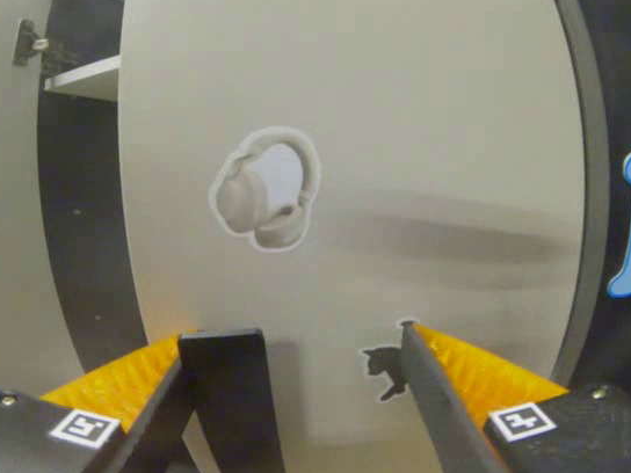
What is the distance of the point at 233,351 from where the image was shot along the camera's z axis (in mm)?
137

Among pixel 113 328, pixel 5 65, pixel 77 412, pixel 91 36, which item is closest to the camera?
pixel 77 412

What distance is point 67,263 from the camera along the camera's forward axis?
1.265 ft

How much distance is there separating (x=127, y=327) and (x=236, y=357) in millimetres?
450

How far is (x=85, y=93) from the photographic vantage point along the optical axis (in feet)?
1.217

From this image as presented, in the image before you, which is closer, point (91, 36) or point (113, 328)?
point (91, 36)

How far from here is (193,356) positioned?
0.437ft

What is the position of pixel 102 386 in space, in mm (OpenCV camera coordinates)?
(-70, 61, 103)

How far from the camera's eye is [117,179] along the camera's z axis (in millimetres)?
476

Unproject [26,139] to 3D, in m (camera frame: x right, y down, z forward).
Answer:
(-0.317, -0.105, 0.305)

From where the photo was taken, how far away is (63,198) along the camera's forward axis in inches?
14.79

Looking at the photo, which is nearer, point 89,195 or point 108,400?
point 108,400

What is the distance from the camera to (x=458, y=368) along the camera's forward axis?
122mm

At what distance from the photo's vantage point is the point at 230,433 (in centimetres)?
14.3

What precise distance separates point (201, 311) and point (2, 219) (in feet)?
1.008

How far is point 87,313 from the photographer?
1.365 feet

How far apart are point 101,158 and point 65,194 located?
3.50 inches

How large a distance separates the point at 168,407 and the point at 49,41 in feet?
1.472

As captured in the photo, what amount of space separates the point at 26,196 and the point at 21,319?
154 millimetres

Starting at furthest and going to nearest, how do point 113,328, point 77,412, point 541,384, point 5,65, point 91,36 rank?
point 113,328 → point 91,36 → point 5,65 → point 541,384 → point 77,412

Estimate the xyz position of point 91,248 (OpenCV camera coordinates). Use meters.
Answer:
(-0.293, 0.029, 0.429)

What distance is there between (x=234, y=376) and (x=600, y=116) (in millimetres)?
257

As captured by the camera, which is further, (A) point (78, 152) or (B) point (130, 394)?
(A) point (78, 152)
